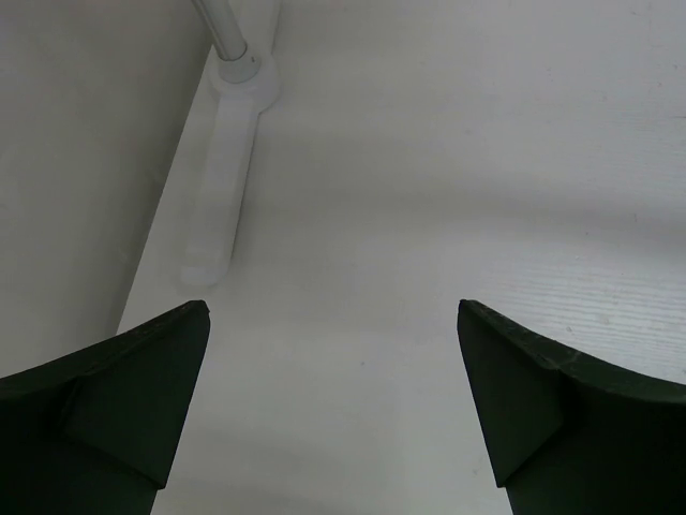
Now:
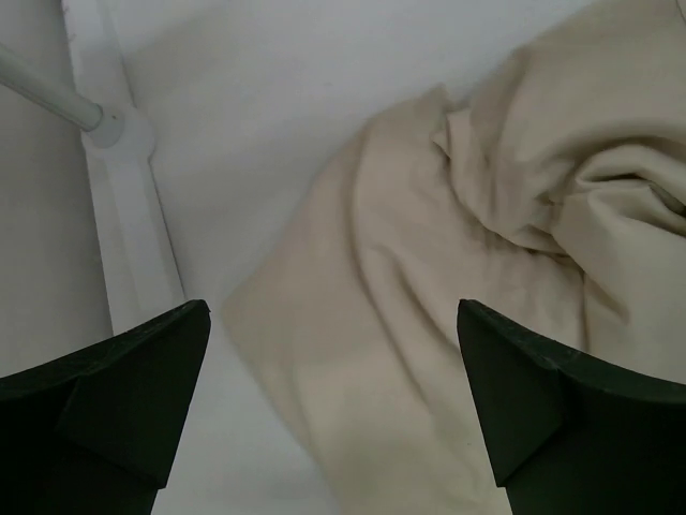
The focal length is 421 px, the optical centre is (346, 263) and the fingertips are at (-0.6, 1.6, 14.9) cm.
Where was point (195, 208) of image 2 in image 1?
[283, 178]
